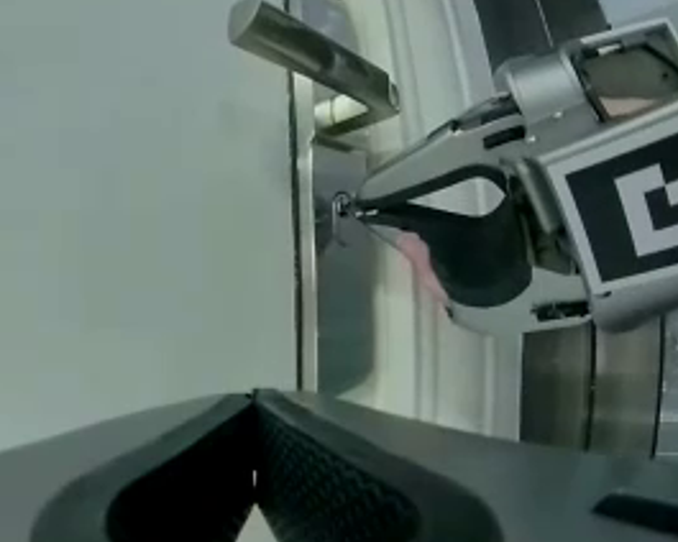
Prompt: Judge whether the handle at 305,54 lies more than 7cm away from the camera.
A. Yes B. No
Response: A. Yes

Prompt: Which is closest to the camera between the spot at pixel 599,100 and the spot at pixel 144,182?
A. the spot at pixel 144,182 B. the spot at pixel 599,100
Response: B. the spot at pixel 599,100

Prompt: What's the z-distance of the spot at pixel 280,44 from the camera?
A. 23.6cm B. 15.8cm
Response: B. 15.8cm

Prompt: how far away is the spot at pixel 67,47 from the spot at pixel 280,44
A. 10.5cm B. 20.7cm
Response: A. 10.5cm

Prompt: Is the spot at pixel 359,152 less than 20cm from the camera?
A. Yes B. No
Response: B. No

Prompt: Which is nearer to the camera, would you say: the spot at pixel 367,290 or the spot at pixel 292,182?
A. the spot at pixel 292,182 B. the spot at pixel 367,290
Response: A. the spot at pixel 292,182

